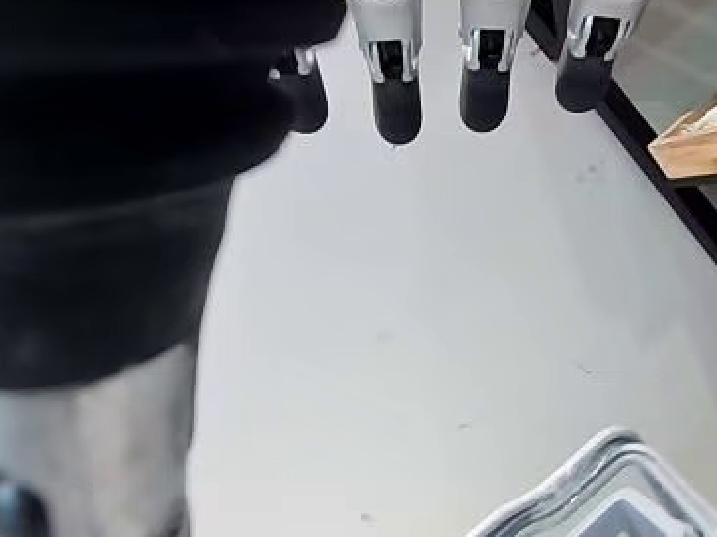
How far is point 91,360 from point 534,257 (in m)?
0.849

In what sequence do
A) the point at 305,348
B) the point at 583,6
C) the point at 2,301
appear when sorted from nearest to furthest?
the point at 2,301, the point at 583,6, the point at 305,348

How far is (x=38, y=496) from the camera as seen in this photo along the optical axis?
7.4 cm

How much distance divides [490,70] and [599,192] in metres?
0.769

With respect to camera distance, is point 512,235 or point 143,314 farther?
point 512,235

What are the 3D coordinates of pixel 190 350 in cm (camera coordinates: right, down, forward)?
(-2.0, 1.0, 7.6)

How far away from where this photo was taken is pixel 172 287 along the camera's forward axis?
0.068 metres

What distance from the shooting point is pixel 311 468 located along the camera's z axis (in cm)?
85.4

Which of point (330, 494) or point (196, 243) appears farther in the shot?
point (330, 494)

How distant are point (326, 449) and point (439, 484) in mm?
170

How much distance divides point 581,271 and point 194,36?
890 millimetres

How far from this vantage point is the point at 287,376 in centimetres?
84.1

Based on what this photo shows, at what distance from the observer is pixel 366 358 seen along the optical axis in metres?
0.852

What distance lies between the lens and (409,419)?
2.833 ft

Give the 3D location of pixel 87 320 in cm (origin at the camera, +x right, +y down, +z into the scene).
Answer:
(-2.8, 0.5, 6.5)

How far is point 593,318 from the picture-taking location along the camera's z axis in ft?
2.875

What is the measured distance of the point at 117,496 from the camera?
0.077 metres

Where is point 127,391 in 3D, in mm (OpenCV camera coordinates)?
(-26, 14, 71)

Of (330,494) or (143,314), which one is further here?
(330,494)

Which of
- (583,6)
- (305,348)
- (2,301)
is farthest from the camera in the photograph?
(305,348)

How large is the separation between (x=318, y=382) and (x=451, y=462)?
22.4cm

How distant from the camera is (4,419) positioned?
0.069 metres
